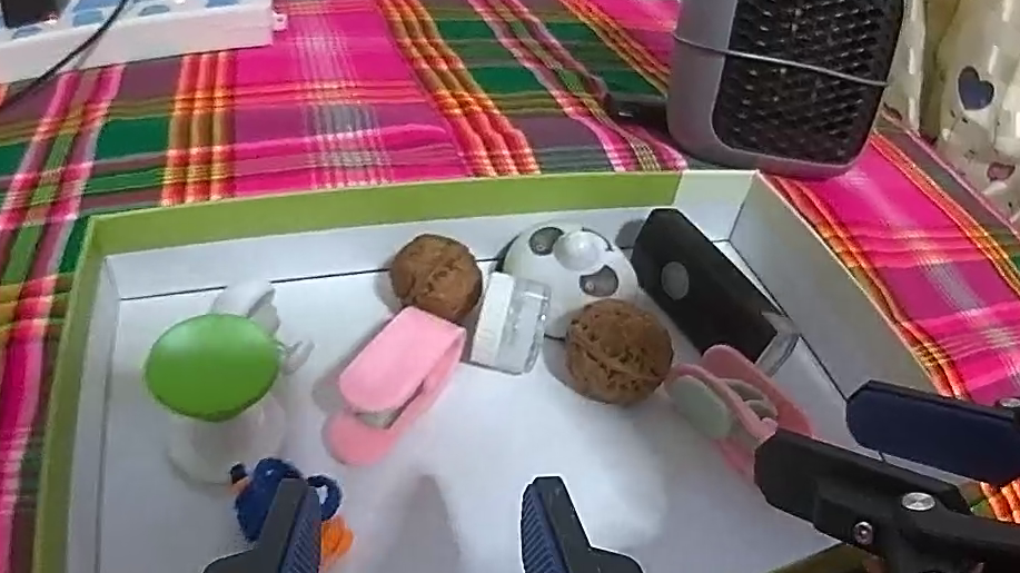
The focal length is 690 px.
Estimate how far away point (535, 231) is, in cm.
22.2
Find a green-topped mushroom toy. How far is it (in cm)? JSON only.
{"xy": [211, 367], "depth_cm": 15.8}
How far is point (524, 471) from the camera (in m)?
0.180
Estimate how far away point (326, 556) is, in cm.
15.2
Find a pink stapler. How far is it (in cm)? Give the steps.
Pixel: (409, 357)
Endpoints: (329, 449), (447, 320)
Size in pixels = sqrt((447 - 329)^2 + (449 - 320)^2) = 175 px
True size ≈ 4.7 cm
Distance = focal length * true size / size in pixels = 690 * 4.7 / 175 = 18.5 cm
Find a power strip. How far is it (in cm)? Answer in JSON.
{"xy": [225, 11], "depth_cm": 34.9}
